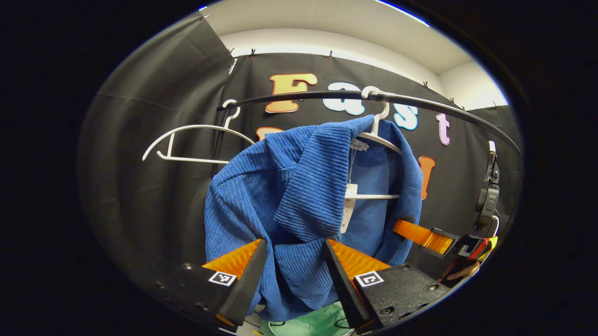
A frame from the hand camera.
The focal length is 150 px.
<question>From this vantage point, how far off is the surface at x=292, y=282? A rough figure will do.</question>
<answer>12 centimetres, roughly.</answer>
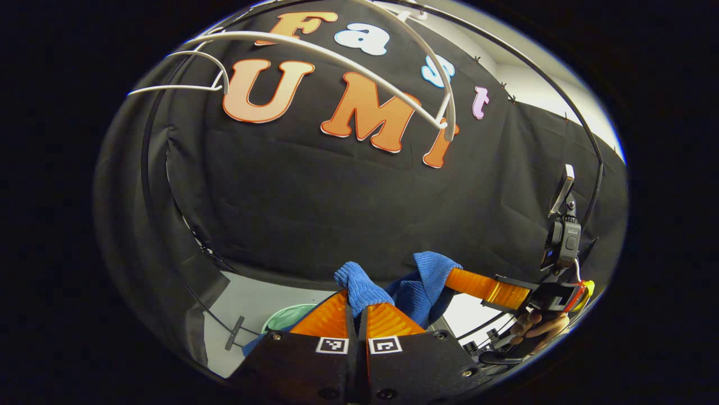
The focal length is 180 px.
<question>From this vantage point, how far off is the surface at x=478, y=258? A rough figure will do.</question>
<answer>106 centimetres, roughly.</answer>
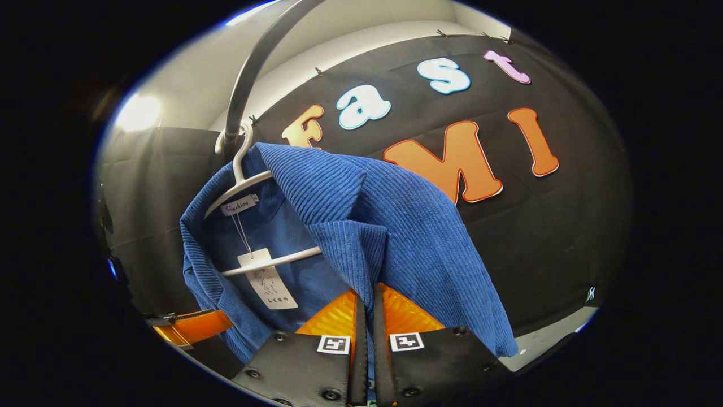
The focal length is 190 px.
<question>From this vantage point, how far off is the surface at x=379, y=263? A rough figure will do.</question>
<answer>15 centimetres, roughly.</answer>
